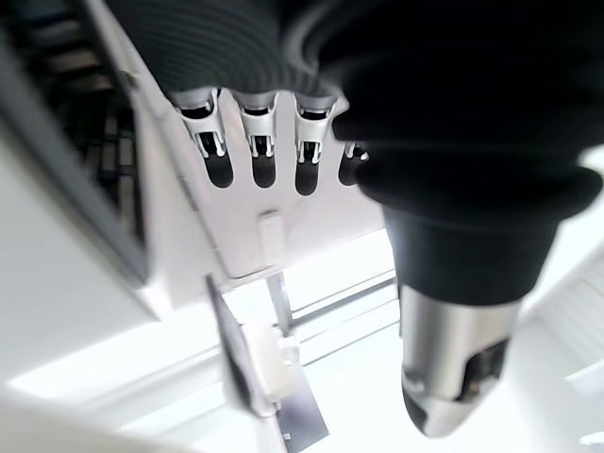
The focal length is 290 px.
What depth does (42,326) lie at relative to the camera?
113 mm

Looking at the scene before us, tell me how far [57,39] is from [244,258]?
686 mm

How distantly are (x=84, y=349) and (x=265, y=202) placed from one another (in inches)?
27.91

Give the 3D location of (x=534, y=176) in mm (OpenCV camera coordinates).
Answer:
(39, -11, 50)

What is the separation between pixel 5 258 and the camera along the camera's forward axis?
105mm

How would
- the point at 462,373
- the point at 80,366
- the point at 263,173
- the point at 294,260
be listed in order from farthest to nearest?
the point at 294,260 → the point at 263,173 → the point at 80,366 → the point at 462,373

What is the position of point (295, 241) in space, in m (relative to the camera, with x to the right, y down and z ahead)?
(-0.038, -0.009, 0.989)

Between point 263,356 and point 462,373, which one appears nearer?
point 462,373

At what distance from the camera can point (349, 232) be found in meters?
1.080

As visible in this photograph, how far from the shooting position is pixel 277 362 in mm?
1016

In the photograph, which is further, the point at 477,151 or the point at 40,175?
the point at 40,175

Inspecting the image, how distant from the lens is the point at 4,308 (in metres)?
0.099

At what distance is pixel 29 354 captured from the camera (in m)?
0.104

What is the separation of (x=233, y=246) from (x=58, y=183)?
2.439 feet

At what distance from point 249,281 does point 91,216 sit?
0.881 meters

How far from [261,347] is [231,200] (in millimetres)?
562

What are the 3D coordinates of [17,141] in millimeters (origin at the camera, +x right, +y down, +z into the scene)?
(-128, -46, 128)

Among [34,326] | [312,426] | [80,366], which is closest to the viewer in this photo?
[34,326]

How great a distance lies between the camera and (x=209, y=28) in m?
0.063

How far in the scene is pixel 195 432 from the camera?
0.230m

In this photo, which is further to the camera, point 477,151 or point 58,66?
point 58,66

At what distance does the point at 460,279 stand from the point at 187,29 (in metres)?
0.079

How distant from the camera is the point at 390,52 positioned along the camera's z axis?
5.1cm
